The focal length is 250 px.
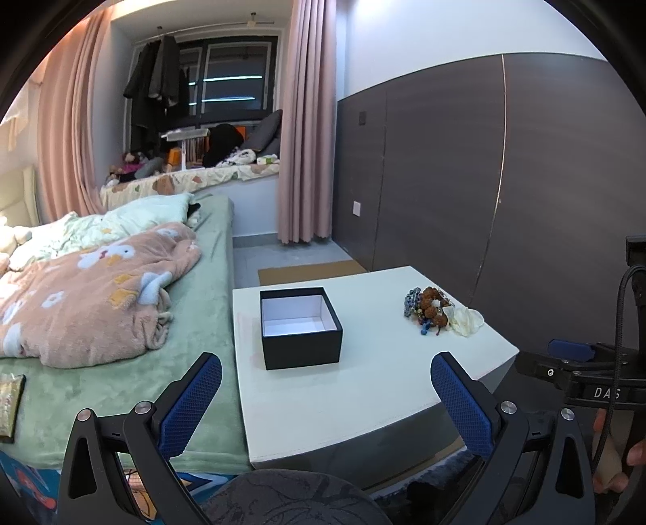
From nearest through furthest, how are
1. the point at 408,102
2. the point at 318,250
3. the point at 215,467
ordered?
the point at 215,467 → the point at 408,102 → the point at 318,250

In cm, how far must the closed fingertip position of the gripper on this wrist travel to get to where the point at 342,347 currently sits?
23.7

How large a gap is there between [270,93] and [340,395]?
2.89m

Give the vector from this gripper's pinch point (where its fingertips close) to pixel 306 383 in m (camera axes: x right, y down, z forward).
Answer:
(-0.023, 0.094, 0.164)

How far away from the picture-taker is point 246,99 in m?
2.05

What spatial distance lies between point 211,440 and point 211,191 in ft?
5.77

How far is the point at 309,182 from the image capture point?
1666mm

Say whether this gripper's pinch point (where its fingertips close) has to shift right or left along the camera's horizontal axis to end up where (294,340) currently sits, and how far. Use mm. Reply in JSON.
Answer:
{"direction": "left", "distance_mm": 36}

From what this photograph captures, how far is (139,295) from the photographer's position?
0.36 meters

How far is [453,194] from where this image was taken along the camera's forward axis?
31.87 inches

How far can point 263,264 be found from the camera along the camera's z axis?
161.5 cm

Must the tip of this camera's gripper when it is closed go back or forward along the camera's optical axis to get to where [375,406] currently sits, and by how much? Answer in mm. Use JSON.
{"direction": "forward", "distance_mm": 131}

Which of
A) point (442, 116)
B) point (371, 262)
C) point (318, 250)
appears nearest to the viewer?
point (442, 116)

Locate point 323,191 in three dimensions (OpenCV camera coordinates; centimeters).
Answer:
(-1.6, -66.0, 176.2)

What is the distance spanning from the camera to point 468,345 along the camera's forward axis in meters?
0.35

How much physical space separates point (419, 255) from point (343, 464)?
964mm

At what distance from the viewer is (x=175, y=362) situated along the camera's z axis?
29.7 cm

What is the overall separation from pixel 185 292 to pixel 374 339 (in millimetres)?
391

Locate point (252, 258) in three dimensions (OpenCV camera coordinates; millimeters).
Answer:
(-514, -160, 1712)

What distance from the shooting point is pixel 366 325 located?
16.02 inches

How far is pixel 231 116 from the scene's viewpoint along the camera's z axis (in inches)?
81.50

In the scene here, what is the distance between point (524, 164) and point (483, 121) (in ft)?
0.71

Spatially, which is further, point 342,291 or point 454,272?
point 454,272

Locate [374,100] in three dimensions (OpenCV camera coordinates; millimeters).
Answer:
(282, -1044, 1146)

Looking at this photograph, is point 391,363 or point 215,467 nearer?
point 215,467

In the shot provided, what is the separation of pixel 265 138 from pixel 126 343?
193.0 centimetres

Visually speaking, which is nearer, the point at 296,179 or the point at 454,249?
the point at 454,249
